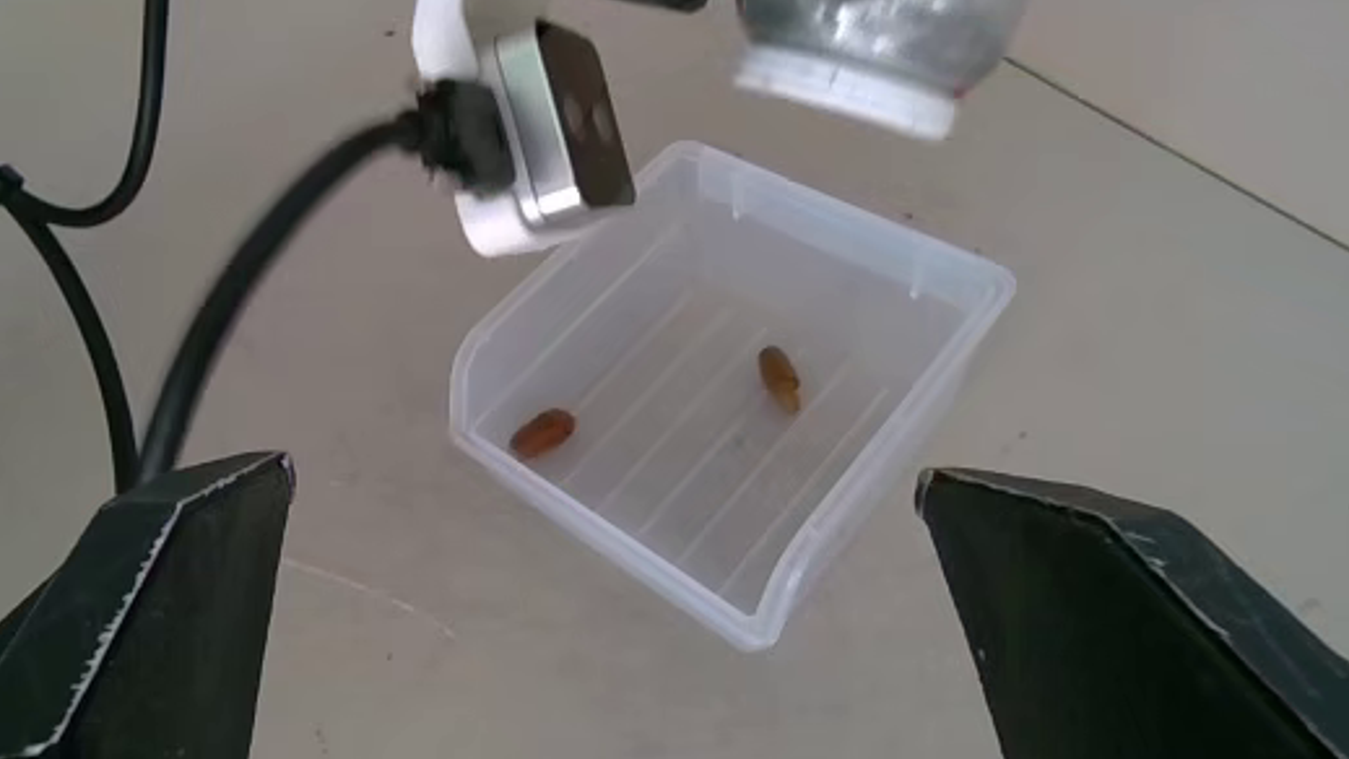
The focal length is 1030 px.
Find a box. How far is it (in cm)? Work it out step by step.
Pixel: (731, 404)
Opposite edges: (590, 548), (829, 198)
Apparent size = √((829 - 590)² + (548 - 198)²) = 424 px
True size ≈ 11.9 cm
Distance = focal length × true size / apparent size = 1030 × 11.9 / 424 = 28.9 cm
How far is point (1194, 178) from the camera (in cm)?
31.4
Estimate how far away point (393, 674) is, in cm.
26.3
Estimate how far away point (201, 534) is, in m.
0.078
